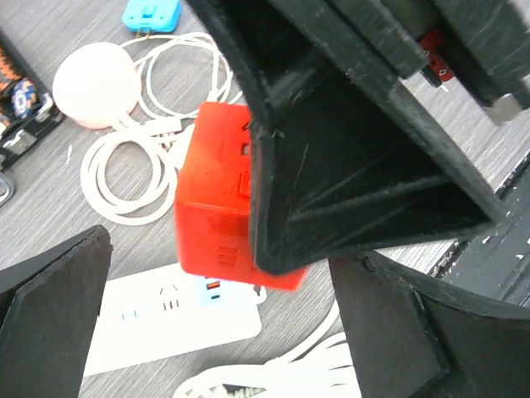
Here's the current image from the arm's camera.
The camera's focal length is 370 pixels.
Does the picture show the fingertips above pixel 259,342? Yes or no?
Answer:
Yes.
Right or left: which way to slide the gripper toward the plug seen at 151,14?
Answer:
In the photo, the plug seen at 151,14 is found to the left of the gripper.
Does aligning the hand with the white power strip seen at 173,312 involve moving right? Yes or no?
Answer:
no
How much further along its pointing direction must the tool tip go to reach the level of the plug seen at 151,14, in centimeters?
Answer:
Projected onto the approach axis, the distance from the fingertips to the plug seen at 151,14 comes to 37.5 cm.
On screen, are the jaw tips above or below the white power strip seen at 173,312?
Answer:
The jaw tips appear above the white power strip seen at 173,312 in the image.
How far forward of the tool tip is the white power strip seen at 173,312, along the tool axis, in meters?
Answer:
The gripper's remaining advance to be level with the white power strip seen at 173,312 is 0.050 m.
